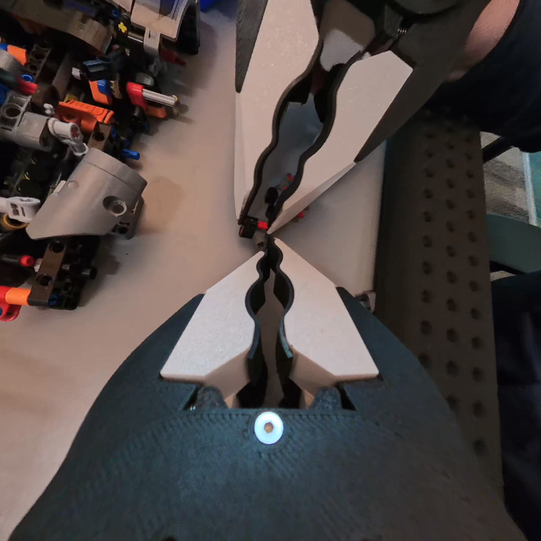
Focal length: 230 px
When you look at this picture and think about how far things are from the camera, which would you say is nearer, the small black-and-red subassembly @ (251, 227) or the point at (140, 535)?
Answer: point at (140, 535)
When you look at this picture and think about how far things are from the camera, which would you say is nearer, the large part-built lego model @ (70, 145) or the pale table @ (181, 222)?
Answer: large part-built lego model
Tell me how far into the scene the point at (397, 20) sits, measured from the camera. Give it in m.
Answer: 0.090
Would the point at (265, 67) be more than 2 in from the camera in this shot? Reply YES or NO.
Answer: YES
